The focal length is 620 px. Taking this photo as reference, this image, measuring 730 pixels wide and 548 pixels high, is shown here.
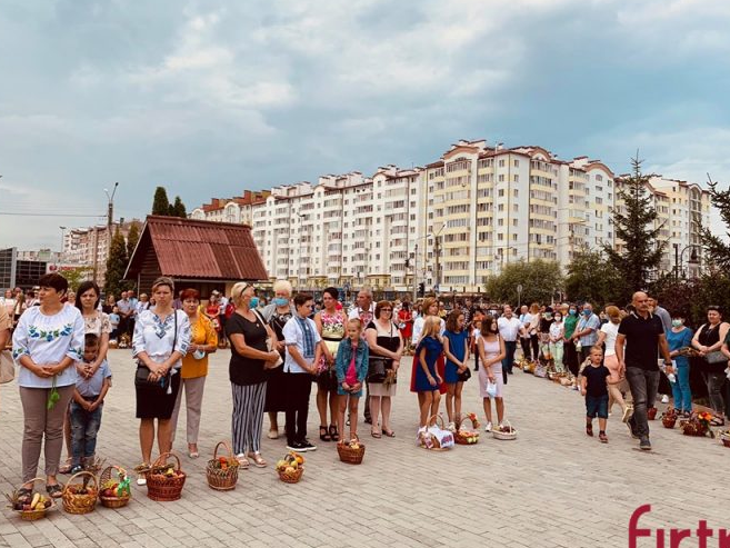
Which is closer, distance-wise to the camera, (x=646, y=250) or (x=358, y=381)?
(x=358, y=381)

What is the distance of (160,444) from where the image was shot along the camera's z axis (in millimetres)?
6634

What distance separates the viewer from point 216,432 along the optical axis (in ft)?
29.7

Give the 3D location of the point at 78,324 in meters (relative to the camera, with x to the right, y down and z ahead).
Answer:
(-2.69, 0.47, 5.80)

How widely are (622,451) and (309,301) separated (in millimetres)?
4862

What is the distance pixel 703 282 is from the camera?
14.2 m

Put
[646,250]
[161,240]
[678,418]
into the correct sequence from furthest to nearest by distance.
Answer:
[161,240] → [646,250] → [678,418]

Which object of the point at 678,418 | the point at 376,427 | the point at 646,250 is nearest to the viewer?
the point at 376,427

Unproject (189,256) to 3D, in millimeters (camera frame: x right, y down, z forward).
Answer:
(-8099, -817, 28539)

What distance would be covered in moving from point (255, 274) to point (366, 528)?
83.0ft

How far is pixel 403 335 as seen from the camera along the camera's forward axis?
19.7 metres

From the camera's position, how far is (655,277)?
20455 mm

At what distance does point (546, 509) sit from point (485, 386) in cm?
383

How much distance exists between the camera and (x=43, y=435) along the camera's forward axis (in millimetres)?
5891

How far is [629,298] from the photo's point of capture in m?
19.0

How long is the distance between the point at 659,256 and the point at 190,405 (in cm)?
1657

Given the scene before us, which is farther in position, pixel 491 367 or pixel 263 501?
pixel 491 367

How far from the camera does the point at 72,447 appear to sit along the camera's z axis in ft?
21.4

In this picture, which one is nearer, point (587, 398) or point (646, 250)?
point (587, 398)

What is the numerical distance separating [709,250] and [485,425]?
24.6 ft

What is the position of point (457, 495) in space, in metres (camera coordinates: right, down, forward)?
(0.94, 2.25, 6.34)

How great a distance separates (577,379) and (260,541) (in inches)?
485

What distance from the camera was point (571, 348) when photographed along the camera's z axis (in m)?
17.0
